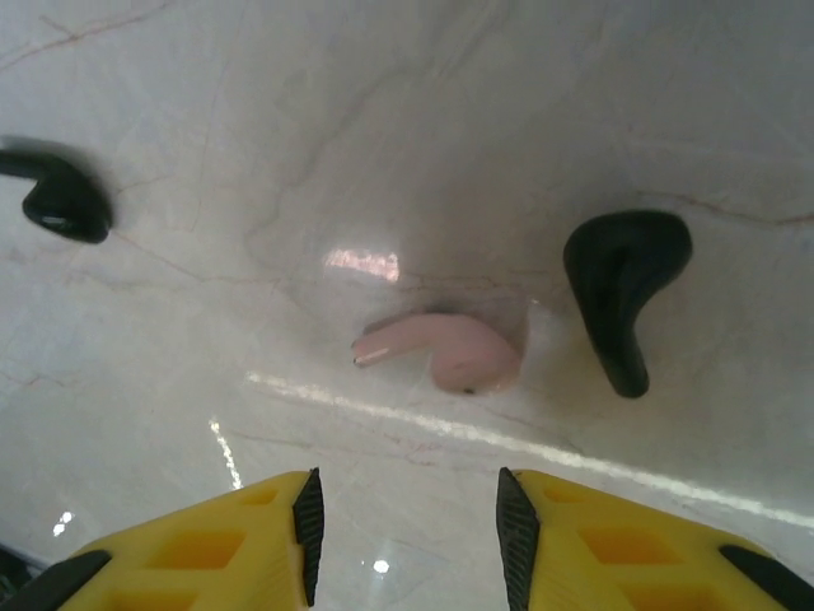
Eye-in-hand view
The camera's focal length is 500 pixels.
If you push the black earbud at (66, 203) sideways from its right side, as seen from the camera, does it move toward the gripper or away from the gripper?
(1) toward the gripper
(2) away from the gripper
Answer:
(2) away from the gripper
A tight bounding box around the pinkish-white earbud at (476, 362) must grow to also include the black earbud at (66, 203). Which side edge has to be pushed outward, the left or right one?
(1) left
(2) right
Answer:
(1) left
